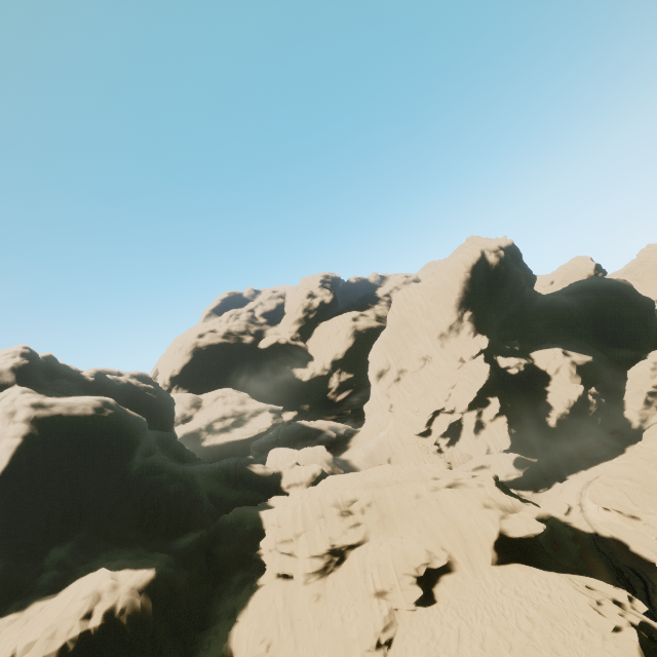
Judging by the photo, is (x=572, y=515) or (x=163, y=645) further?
(x=572, y=515)

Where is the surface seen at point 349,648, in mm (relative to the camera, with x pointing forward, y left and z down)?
(18531, -1187, 18039)

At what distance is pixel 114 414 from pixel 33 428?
7.26 meters

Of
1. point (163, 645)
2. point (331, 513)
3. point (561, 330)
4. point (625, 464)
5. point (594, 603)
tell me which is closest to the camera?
point (594, 603)

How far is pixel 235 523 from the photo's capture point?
33875mm

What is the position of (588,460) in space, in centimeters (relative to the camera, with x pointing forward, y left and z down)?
(5397, -4275, 2167)

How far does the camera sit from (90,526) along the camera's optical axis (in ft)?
95.8

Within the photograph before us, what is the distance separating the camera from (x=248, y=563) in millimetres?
29281

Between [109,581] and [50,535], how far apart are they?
1060cm

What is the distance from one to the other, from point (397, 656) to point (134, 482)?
1210 inches

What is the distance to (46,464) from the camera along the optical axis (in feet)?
99.1

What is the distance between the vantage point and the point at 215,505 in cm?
4112

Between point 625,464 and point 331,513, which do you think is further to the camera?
point 625,464

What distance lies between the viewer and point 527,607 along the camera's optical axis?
56.3ft

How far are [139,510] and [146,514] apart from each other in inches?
34.4

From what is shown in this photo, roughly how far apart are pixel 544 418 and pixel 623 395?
47.9ft

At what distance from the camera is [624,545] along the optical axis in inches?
1431

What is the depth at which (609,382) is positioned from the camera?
2379 inches

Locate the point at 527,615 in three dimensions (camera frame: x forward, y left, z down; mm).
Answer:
(16719, -10110, 14603)

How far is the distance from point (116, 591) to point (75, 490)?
12.9 metres

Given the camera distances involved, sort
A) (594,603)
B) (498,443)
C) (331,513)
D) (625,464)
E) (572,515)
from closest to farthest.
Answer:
(594,603)
(331,513)
(625,464)
(572,515)
(498,443)

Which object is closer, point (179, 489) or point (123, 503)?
point (123, 503)

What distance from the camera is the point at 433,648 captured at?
56.9 ft
